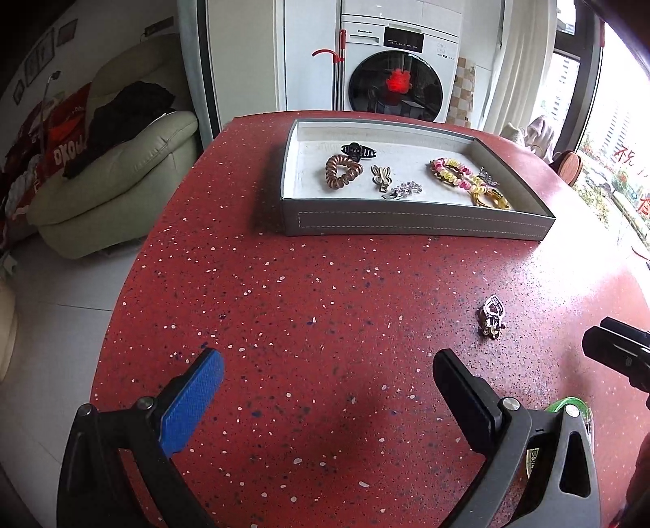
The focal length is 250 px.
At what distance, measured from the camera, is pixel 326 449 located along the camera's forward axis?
0.357ft

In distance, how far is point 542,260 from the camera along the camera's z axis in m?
0.20

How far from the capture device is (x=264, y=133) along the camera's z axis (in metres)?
0.36

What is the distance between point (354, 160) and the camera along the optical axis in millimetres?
269

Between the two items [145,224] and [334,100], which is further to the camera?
[334,100]

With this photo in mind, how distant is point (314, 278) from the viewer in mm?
176

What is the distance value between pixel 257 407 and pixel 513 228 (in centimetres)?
26.5

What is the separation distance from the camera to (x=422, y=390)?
0.418 feet

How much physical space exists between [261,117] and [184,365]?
48.1cm

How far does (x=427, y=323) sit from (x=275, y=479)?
13.2 cm

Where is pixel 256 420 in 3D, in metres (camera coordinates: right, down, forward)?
(-0.039, 0.078, 0.117)

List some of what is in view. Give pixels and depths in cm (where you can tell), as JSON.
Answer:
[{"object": "small silver heart-shaped clip", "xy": [491, 317], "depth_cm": 14.9}, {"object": "cream sofa", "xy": [118, 183]}, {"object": "brown spiral hair tie", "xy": [344, 172]}, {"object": "grey tray", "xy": [405, 221], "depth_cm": 19.1}, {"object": "washing machine", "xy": [395, 81], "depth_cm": 92.1}]

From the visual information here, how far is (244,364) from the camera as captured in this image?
13.7 cm

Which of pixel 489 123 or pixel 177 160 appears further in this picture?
pixel 489 123

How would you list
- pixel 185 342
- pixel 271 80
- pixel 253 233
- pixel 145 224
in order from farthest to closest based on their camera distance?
pixel 145 224, pixel 271 80, pixel 253 233, pixel 185 342

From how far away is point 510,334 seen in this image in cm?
14.7

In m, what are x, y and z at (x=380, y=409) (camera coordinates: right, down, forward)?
(0.029, 0.072, 0.122)

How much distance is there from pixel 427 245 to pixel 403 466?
0.547 feet
